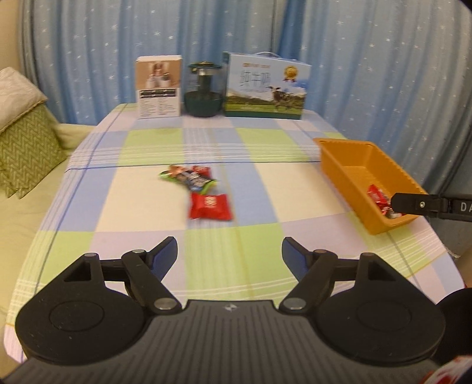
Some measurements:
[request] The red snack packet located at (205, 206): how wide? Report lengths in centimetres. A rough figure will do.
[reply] 4cm
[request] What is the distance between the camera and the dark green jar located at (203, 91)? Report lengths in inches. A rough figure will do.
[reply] 25in
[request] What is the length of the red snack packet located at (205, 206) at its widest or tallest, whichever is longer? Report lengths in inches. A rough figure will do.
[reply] 2in
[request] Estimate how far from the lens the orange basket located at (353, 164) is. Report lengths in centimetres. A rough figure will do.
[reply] 51cm
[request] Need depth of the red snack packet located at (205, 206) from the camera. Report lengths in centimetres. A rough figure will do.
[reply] 33cm
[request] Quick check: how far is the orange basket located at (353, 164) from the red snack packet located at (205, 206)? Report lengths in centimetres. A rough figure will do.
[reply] 41cm
